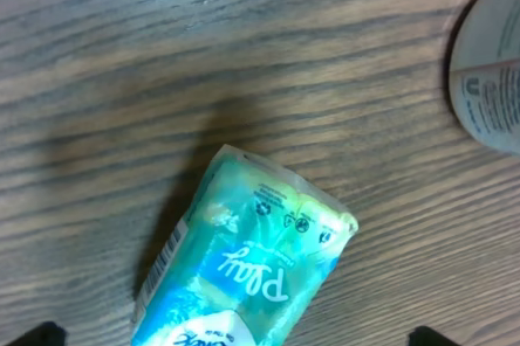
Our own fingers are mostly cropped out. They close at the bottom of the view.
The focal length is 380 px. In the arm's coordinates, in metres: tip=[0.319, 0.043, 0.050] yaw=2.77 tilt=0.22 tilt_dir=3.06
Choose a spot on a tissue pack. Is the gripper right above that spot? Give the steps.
Tissue pack: at (244, 271)
Where the gripper would land: (231, 296)
Offset right in the picture: about 0.005 m
Offset up in the picture: about 0.007 m
Picture right, in the arm's axes = (cos(yaw), sin(yaw)) = (cos(2.77), sin(2.77)) = (-0.932, 0.363)
Picture up, in the arm's axes = (-sin(yaw), cos(yaw)) = (-0.363, -0.932)
Move = offset right * picture right + offset up * picture up = 0.005 * (-0.932, 0.363) + 0.007 * (-0.363, -0.932) = (-0.007, -0.005) m
Target = tip + move = (0.319, 0.043) + (-0.007, -0.005) = (0.312, 0.038) m
Length of the move = sqrt((-0.007)^2 + (-0.005)^2) = 0.009 m
Lined up (within 0.02 m)? 0.009 < 0.02, so yes
